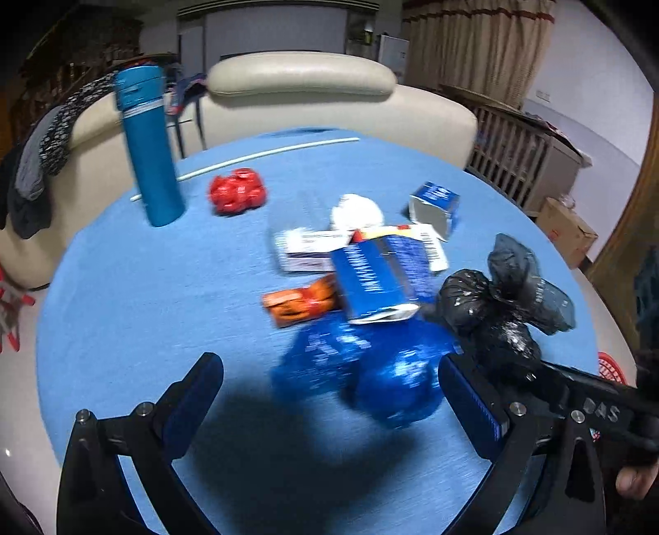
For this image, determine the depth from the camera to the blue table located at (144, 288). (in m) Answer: 0.219 m
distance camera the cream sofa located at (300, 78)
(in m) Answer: 0.482 m
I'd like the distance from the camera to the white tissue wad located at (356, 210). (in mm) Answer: 266 mm
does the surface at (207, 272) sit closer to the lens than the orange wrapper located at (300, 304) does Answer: No
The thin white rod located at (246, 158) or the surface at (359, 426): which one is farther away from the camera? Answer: The thin white rod located at (246, 158)
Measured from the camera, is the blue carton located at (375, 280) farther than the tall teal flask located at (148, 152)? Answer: No
